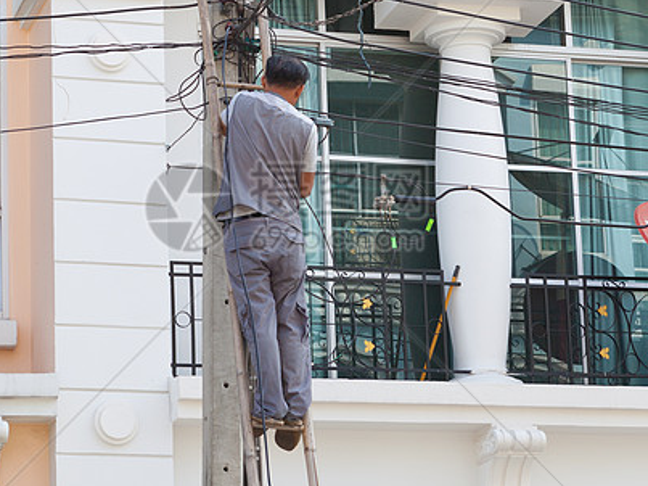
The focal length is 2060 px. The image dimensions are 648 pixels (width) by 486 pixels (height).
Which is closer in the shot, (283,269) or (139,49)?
(283,269)

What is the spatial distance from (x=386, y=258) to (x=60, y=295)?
235 centimetres

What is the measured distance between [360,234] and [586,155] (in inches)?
66.3

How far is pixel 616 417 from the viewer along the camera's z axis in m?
12.1

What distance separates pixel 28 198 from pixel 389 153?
2387 mm

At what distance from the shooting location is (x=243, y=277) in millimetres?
8835

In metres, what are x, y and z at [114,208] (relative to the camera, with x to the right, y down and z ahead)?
(-1.19, -0.20, 11.66)

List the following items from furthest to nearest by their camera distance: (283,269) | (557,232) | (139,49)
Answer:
(557,232) > (139,49) > (283,269)

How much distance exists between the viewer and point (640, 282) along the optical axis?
13298 mm

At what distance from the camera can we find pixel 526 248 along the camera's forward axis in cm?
1314

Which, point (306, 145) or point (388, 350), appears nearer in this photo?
point (306, 145)

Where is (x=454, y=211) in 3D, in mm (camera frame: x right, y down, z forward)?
(788, -190, 12485)

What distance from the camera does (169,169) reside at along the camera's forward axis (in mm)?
12120

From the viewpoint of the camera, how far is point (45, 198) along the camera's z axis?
1173 centimetres

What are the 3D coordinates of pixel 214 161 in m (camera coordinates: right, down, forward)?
(-0.48, -0.36, 9.11)

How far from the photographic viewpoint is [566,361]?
12.7m

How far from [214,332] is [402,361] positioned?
3771mm

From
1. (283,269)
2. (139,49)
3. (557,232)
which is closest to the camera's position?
(283,269)

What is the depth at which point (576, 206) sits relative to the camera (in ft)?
43.7

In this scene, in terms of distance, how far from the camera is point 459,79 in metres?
12.7

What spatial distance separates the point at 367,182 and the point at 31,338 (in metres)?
2.44

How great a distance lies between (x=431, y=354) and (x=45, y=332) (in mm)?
2400

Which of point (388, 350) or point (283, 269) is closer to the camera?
point (283, 269)
